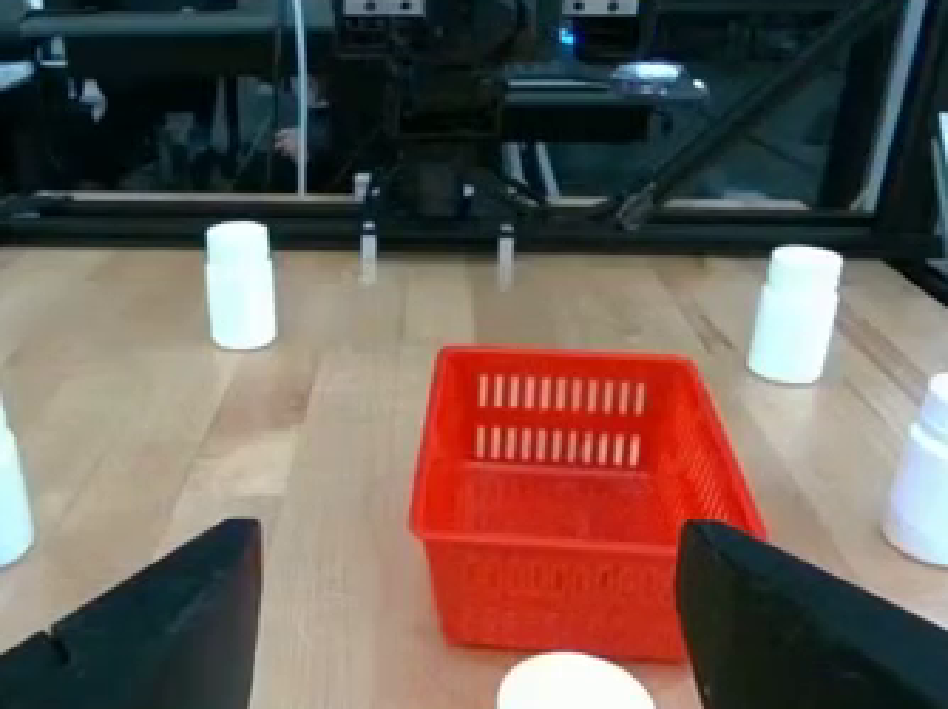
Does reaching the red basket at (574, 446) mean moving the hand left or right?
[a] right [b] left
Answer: [a]
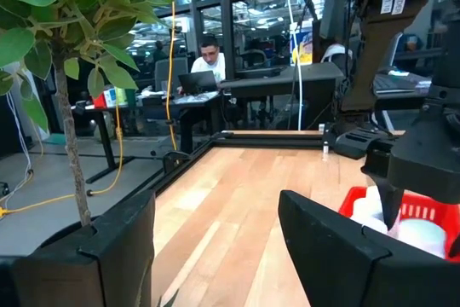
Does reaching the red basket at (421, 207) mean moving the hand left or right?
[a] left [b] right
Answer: [b]
